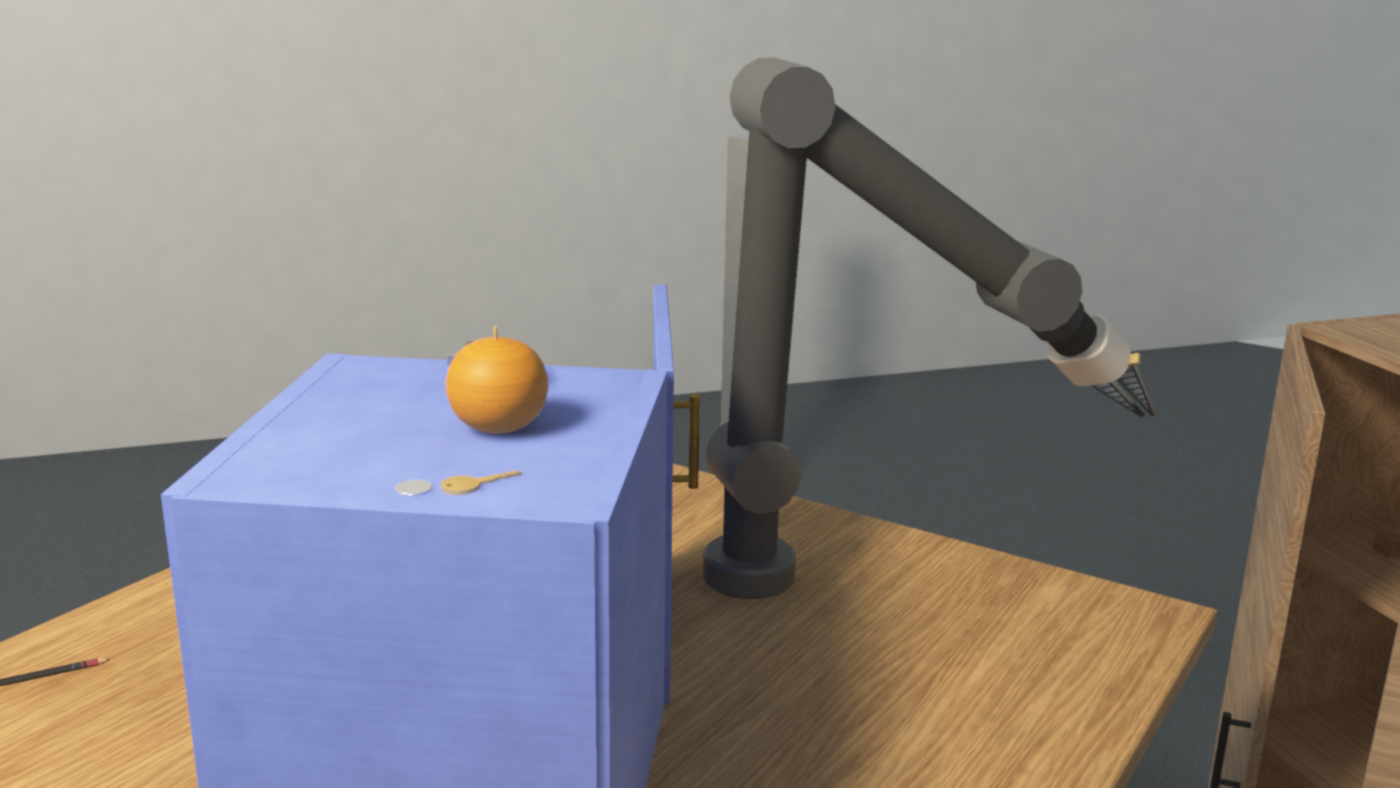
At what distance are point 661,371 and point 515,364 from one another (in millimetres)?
198

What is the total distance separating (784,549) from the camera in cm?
148.4

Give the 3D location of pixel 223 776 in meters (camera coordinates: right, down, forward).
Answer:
(-0.335, 0.269, 0.947)

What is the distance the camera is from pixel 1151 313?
491.3 cm

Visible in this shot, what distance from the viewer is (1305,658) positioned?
2086 millimetres

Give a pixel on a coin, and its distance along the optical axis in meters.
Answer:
[413, 488], 0.893 meters

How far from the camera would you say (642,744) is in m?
1.097

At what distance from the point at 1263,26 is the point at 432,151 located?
289.0cm

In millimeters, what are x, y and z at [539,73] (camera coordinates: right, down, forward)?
(-468, -935, 3925)

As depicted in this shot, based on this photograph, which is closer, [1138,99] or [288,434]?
[288,434]

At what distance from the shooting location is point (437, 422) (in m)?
1.014

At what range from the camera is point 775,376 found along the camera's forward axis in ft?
4.551

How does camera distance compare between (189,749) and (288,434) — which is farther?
(189,749)

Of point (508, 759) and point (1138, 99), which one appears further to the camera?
point (1138, 99)

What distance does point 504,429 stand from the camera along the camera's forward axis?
976 mm

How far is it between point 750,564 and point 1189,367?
3.733 metres

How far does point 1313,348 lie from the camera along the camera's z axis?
1.885 m

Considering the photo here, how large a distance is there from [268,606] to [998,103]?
3.916 m
